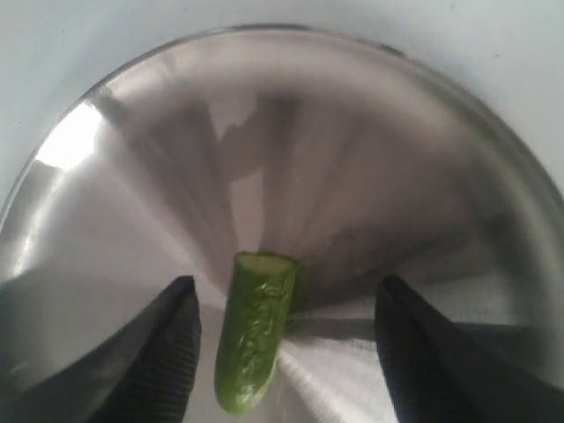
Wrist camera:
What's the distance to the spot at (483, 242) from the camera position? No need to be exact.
Roughly 16 centimeters.
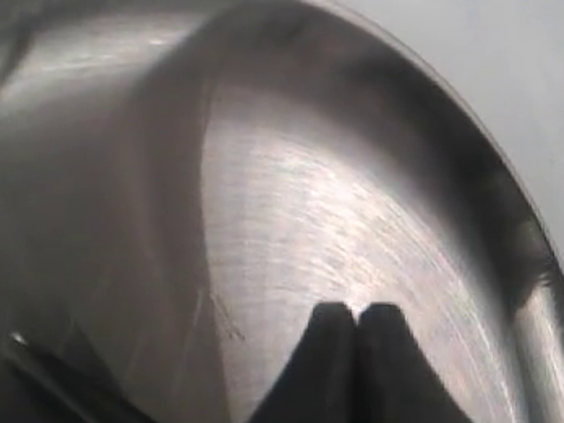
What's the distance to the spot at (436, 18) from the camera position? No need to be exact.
Roughly 22 centimeters.
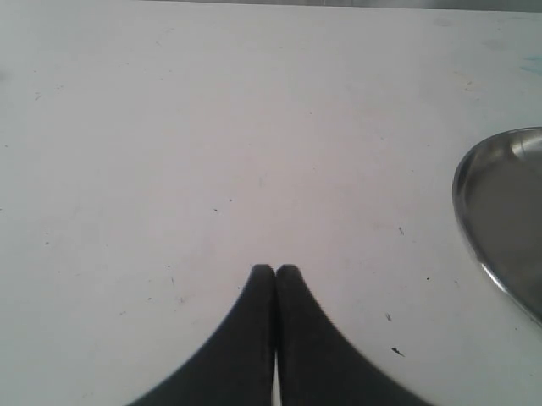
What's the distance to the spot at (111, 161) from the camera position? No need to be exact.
Roughly 36 centimeters.
